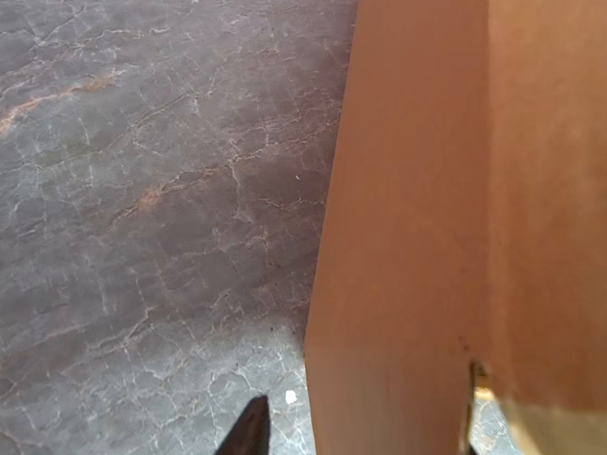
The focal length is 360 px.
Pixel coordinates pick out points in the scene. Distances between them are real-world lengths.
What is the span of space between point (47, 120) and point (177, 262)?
13.9 cm

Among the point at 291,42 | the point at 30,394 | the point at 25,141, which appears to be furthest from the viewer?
the point at 291,42

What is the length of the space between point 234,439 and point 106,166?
9.81 inches

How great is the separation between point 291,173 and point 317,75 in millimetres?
94

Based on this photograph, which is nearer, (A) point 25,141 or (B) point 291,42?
(A) point 25,141

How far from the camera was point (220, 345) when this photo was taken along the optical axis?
0.25m

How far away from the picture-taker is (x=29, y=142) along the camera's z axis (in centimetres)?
28.0

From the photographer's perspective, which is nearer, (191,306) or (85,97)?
(191,306)

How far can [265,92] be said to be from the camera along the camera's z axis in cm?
30.8

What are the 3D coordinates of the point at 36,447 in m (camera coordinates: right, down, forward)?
(-0.150, 0.116, 0.232)

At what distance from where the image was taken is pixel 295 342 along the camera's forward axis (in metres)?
0.26

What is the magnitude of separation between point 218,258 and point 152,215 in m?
0.06

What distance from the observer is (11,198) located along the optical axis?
0.880 ft

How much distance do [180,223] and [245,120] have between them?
0.09 metres

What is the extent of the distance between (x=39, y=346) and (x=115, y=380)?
1.98 inches

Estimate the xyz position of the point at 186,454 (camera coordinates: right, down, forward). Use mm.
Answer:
(-68, 128, 236)

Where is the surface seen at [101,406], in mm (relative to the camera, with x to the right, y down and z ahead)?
(-119, 100, 239)

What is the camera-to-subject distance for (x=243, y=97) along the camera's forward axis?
1.003 feet

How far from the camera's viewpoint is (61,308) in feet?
0.83

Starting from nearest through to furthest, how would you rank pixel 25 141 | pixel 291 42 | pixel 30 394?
pixel 30 394
pixel 25 141
pixel 291 42

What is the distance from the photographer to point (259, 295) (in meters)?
0.26

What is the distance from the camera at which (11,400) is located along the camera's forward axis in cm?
23.7
